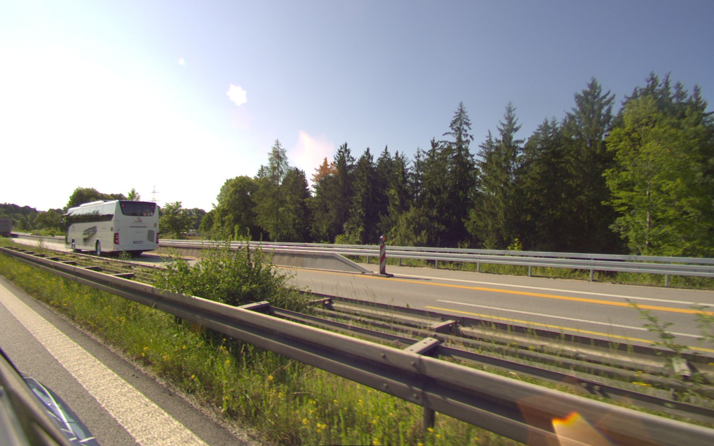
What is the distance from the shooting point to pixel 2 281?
10.9 meters

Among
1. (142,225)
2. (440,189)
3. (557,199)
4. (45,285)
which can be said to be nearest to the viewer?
(45,285)

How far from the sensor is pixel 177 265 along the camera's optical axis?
741 inches

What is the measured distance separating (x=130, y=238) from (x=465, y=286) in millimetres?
18354

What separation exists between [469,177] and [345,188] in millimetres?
35657

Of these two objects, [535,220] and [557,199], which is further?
[535,220]

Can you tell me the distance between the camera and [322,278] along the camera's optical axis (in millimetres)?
13376

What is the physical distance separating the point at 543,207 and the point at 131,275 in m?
38.6

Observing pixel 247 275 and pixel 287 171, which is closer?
pixel 247 275

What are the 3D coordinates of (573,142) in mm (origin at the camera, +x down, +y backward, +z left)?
(-8086, -38675, -23213)

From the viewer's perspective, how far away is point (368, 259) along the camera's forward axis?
2331cm

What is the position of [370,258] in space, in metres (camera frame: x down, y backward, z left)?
(2.27, -23.29, -1.18)

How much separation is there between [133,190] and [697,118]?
66273mm

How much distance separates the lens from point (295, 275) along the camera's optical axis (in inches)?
571

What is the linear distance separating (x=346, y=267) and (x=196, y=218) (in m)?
34.9

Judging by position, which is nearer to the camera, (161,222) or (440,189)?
(161,222)

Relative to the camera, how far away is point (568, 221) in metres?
38.5

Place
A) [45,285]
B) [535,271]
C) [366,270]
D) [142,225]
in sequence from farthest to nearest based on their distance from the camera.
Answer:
[142,225], [535,271], [366,270], [45,285]

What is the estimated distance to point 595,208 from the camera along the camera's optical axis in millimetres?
36047

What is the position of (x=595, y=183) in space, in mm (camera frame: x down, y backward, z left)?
(-3638, -36616, -24122)

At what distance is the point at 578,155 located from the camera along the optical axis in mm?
38959

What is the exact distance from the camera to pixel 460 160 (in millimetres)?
44863

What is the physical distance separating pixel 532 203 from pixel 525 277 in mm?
33660
